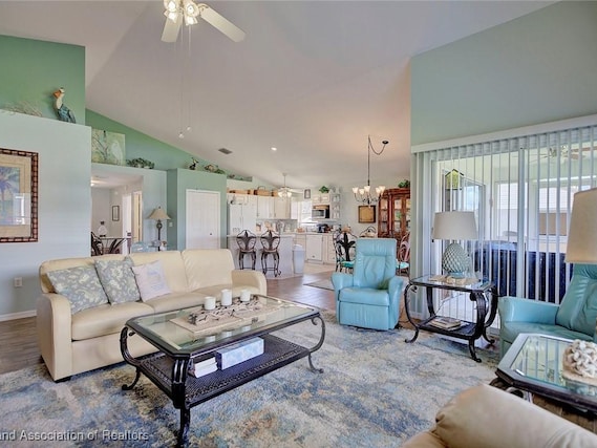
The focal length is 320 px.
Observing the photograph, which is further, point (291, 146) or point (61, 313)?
point (291, 146)

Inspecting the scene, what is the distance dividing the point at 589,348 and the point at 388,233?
23.0 ft

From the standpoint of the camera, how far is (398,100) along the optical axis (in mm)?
4754

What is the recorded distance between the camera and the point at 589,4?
2.82 metres

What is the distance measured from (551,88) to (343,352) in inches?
127

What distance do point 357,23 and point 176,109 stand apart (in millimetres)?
4490

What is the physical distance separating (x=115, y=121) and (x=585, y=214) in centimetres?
894

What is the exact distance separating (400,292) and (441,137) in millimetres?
1926

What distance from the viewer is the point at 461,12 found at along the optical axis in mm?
3148

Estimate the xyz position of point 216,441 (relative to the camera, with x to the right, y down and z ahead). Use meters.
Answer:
(-0.45, 1.20, 1.74)

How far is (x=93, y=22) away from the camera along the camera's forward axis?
410cm

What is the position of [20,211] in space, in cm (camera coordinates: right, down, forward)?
(-353, -16, 398)

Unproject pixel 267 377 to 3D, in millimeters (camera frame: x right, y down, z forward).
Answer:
(-244, 1183, 2448)

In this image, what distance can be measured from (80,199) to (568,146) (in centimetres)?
591

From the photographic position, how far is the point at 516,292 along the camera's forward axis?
11.2 feet

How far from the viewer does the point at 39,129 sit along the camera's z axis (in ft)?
13.5

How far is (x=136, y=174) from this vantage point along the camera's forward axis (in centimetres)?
762

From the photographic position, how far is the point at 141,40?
449 centimetres

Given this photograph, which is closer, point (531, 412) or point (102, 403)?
point (531, 412)

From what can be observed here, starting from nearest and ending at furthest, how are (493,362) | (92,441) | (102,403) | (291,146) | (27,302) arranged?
(92,441) < (102,403) < (493,362) < (27,302) < (291,146)

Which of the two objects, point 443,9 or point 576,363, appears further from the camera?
point 443,9

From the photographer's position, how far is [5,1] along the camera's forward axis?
3504 mm

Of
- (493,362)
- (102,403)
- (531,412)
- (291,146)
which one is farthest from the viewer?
(291,146)
